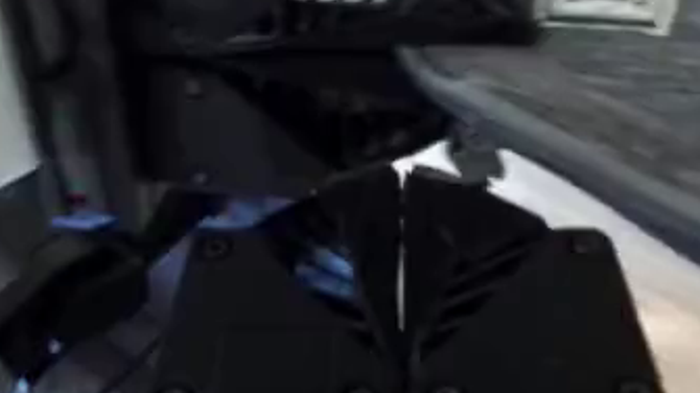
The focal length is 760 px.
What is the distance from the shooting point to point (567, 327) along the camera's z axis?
12.7 centimetres

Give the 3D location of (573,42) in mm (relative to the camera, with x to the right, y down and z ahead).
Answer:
(58, -40, 192)

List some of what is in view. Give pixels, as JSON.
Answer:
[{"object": "zipper", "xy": [471, 155]}]

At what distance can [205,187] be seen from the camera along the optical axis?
0.213 m

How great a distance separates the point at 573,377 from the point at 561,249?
3.3cm

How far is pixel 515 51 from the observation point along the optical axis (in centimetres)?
19.4

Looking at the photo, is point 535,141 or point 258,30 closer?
point 535,141

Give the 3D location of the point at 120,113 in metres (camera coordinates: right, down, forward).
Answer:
(-0.055, -0.020, 0.187)

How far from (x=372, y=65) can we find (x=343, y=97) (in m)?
0.012

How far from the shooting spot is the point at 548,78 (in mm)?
182

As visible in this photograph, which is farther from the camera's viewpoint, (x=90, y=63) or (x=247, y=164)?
(x=247, y=164)

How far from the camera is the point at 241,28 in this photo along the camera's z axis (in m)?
0.181

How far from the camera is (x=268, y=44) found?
19.1 centimetres

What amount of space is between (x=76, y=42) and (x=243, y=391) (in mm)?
99

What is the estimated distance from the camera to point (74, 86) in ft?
0.599

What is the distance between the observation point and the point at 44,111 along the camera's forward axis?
0.615 feet

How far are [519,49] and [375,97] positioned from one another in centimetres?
4.0

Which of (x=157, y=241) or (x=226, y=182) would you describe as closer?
(x=226, y=182)
